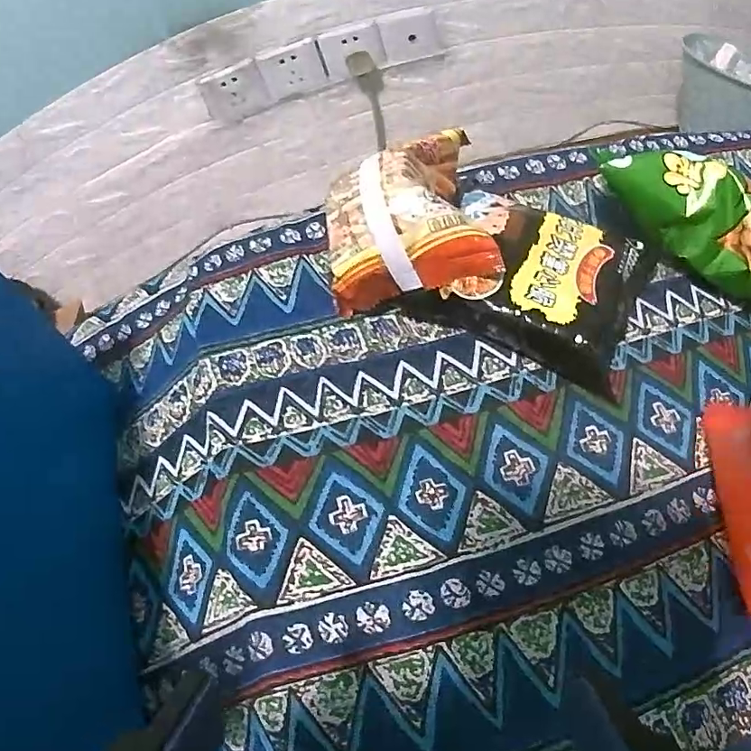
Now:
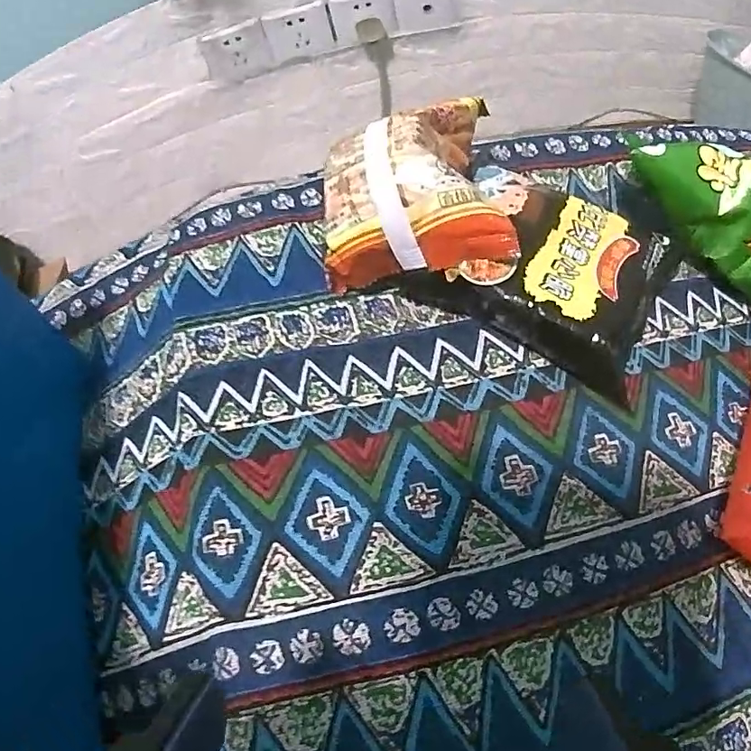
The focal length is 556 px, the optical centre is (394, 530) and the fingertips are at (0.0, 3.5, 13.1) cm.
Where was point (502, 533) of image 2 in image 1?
[505, 520]
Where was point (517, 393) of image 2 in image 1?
[512, 394]
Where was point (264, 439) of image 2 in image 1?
[286, 448]
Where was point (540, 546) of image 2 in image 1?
[540, 529]
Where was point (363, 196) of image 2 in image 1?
[361, 227]
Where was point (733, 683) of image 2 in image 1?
[730, 645]
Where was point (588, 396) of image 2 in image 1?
[577, 393]
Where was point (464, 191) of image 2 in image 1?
[450, 216]
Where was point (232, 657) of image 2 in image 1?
[266, 640]
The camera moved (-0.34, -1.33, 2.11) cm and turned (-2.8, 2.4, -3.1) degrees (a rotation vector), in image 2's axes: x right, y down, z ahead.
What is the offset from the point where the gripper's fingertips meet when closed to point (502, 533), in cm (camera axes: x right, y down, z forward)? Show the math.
Match in image 1: (505, 520)
Lens distortion: small
Without the rotation = (505, 520) rotated by (2.8, -2.4, 3.1) degrees = (482, 498)
Shift in y = 498 − 533 = -35 px
Pixels from centre = 498 − 530 = -32 px
Depth = (focal length × move down − pixels from centre × move ahead) / shift = (556 × (-1.33) − (-32) × 2.11) / (-35) = (-739.48 − (-67.52)) / (-35) = -671.96 / (-35) = 19.2 cm
Right of the camera = (x − centre x) × depth / focal length = (502 − 394) × 19.2 / 556 = 3.7 cm
Down from the camera = (y − centre y) × depth / focal length = (533 − 530) × 19.2 / 556 = 0.1 cm
From the fingertips = (right, down, depth) − fingertips = (3.7, 0.1, 19.2) − (0.0, 3.5, 13.1) = (3.7, -3.4, 6.1) cm
Is that point where the fingertips would close? no
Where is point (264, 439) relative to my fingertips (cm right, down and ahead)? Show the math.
Match in image 1: (286, 448)
Lens distortion: small
Without the rotation = (286, 448) rotated by (2.8, -2.4, 3.1) degrees = (266, 413)
Shift in y = 413 − 439 = -26 px
Pixels from centre = 413 − 530 = -117 px
Depth = (focal length × move down − pixels from centre × move ahead) / shift = (556 × (-1.33) − (-117) × 2.11) / (-26) = (-739.48 − (-246.87)) / (-26) = -492.61 / (-26) = 18.9 cm
Right of the camera ≈ -4.6 cm
Down from the camera ≈ -3.2 cm
From the fingertips = (right, down, depth) − fingertips = (-4.6, -3.2, 18.9) − (0.0, 3.5, 13.1) = (-4.6, -6.7, 5.8) cm
Is that point where the fingertips would close? no
